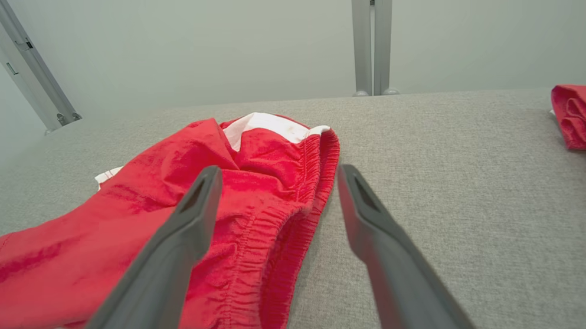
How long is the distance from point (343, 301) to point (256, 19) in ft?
2.048

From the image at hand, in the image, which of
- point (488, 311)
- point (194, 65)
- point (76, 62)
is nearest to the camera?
point (488, 311)

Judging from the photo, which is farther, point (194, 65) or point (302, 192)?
point (194, 65)

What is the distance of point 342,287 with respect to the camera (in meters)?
0.187

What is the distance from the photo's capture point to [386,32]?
60.4 centimetres

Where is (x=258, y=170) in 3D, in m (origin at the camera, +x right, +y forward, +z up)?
(-0.029, 0.251, -0.005)

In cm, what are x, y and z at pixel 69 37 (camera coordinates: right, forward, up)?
(-64.7, 76.5, 36.8)

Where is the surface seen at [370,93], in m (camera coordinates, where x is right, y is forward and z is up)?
(0.182, 0.693, 0.166)

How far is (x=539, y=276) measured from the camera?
0.176m

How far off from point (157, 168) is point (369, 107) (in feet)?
0.870

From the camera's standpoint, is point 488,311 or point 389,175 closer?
point 488,311

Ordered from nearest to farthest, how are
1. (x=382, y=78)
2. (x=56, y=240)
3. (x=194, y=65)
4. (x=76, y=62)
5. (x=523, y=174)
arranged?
(x=56, y=240) → (x=523, y=174) → (x=382, y=78) → (x=194, y=65) → (x=76, y=62)

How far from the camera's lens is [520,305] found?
0.166 m

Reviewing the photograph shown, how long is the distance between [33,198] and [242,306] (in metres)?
0.342

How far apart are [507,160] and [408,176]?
0.272 feet

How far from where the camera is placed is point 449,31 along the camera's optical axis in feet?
1.902

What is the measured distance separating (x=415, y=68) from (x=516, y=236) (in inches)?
20.58

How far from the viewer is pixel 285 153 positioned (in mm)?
258

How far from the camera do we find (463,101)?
355 mm

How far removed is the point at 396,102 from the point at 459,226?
20.9 cm

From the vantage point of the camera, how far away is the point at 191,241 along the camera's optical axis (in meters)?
0.080

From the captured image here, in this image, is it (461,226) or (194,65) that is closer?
(461,226)

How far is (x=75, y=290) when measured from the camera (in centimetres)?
16.2
